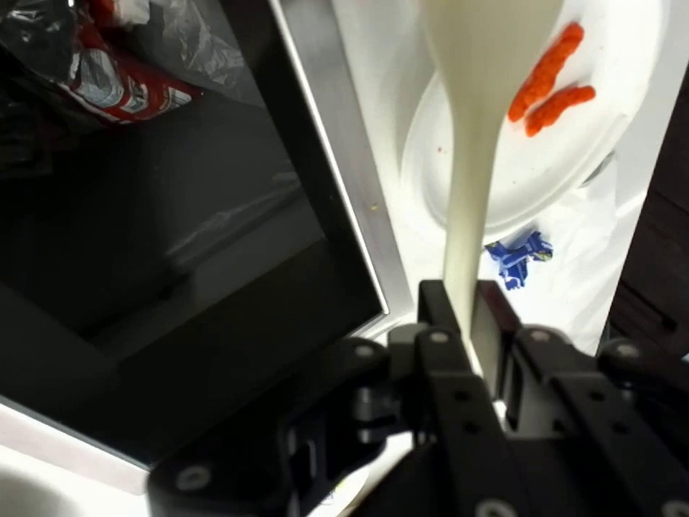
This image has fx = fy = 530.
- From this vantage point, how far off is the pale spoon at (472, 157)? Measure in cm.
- Around 14.7 cm.
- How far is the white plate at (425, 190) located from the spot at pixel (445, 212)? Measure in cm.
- Around 2.5 cm.
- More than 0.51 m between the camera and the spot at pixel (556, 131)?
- No.
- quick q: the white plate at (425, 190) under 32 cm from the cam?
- Yes.
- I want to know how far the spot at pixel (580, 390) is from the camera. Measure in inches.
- Around 3.8 in.
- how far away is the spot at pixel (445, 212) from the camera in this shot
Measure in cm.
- Around 25.2 cm.
